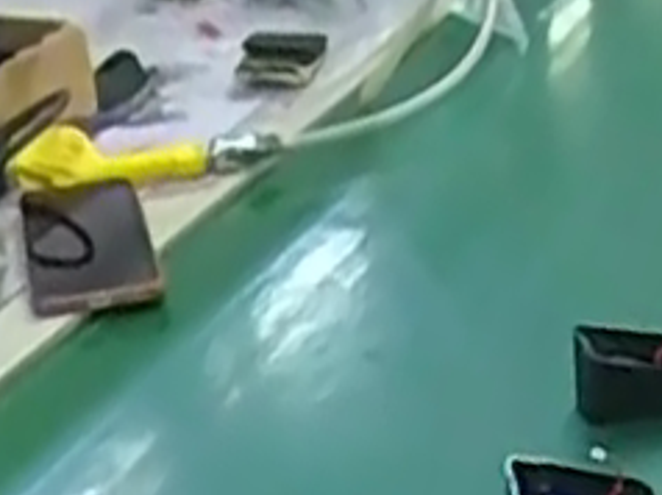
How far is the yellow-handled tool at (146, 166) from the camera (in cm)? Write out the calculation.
Edge pixels: (11, 158), (266, 158)
True span parallel to the image plane ≈ 17.2 cm
Span in pixels = 266 − 11 = 255 px
Focal length ≈ 1620 px
Depth = focal length × true span / span in pixels = 1620 × 17.2 / 255 = 109.3 cm
